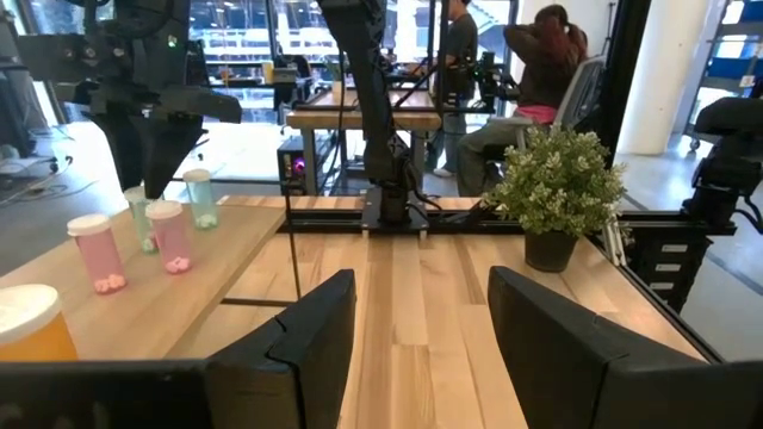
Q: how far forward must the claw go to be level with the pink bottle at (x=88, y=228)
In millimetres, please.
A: 171 mm
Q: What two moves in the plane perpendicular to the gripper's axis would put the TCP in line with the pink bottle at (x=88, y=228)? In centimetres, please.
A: 23.4 cm left, then 5.0 cm down
